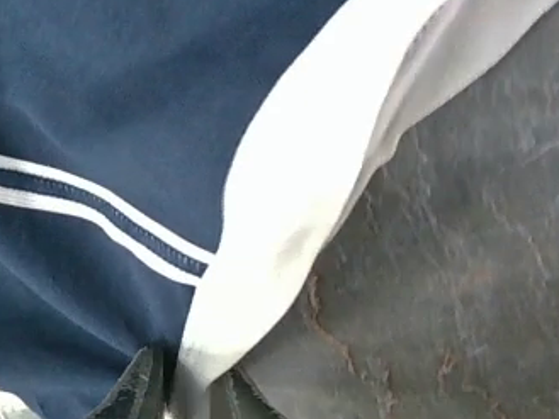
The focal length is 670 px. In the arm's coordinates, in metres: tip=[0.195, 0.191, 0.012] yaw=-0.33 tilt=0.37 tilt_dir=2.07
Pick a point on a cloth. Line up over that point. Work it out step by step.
Cloth: at (12, 126)
Spot straight below the gripper: (187, 363)
Offset right in the picture ≈ -0.032 m
Offset up in the picture ≈ 0.054 m
Picture right, in the arm's axes = (cos(yaw), sin(yaw)) = (cos(-0.33), sin(-0.33)) = (0.946, -0.324)
Picture up, in the arm's axes = (-sin(yaw), cos(yaw)) = (0.324, 0.946)
Move = offset right · picture right + offset up · picture up = -0.032 · (0.946, -0.324) + 0.054 · (0.324, 0.946) = (-0.013, 0.061) m
Target = tip + move = (0.195, 0.191) + (-0.013, 0.061) = (0.182, 0.252) m
Length of the move = √((-0.013)² + 0.061²) = 0.062 m
Lined up to begin with (within 0.02 m)? 0.062 ≥ 0.02, so no
